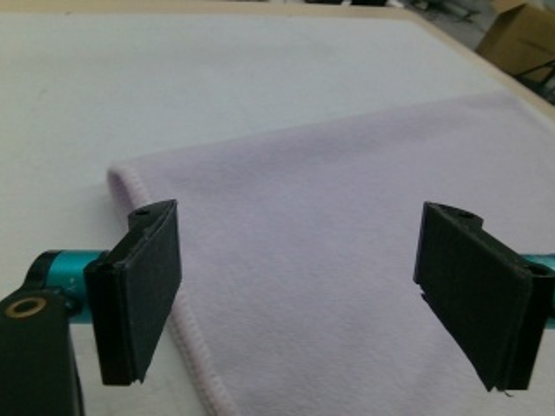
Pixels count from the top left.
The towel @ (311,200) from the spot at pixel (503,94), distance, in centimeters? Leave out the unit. 30.5
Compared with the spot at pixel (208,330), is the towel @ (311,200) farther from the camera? yes
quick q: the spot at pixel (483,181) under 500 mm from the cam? yes
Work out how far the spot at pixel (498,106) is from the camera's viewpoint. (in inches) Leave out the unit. 14.5
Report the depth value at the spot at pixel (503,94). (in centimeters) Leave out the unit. 39.3
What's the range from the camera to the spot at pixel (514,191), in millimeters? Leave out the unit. 273
